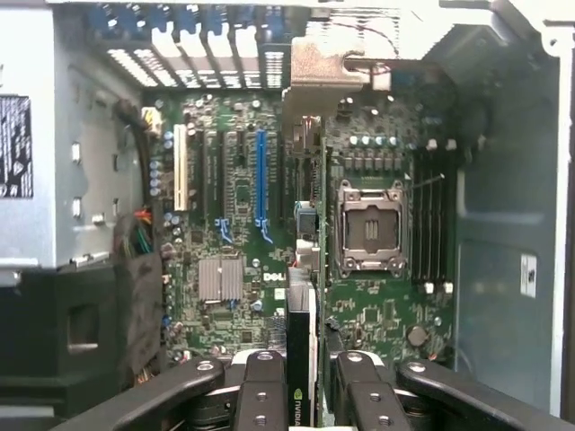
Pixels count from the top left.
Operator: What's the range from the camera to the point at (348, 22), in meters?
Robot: About 0.256 m from the camera.
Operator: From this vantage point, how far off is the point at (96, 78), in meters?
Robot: 0.272 m from the camera.
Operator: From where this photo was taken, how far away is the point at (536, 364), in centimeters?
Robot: The point at (536, 364) sits about 25.4 cm away.
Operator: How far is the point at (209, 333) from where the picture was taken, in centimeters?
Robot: Approximately 37.2 cm.
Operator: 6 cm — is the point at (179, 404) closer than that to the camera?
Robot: Nope
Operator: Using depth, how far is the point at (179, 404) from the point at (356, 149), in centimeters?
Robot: ~32.3 cm
